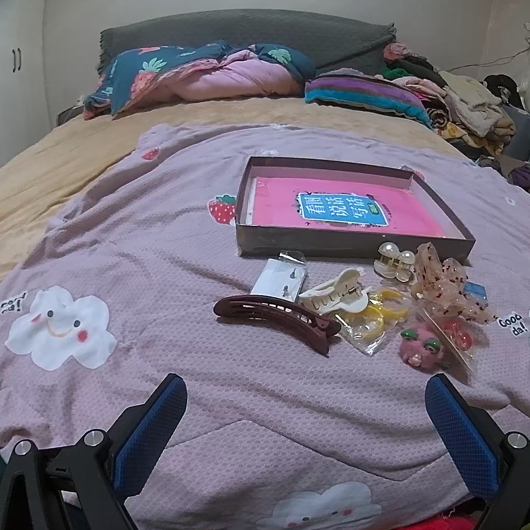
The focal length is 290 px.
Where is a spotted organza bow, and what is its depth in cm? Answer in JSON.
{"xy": [446, 288], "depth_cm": 24.3}
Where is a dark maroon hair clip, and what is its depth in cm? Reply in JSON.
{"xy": [276, 319], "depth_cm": 25.5}
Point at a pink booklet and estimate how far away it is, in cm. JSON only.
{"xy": [342, 212], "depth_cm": 40.0}
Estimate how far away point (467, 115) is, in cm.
135.1
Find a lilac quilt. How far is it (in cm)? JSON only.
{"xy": [124, 262], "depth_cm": 28.0}
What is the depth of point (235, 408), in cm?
19.8
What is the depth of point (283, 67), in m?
1.04
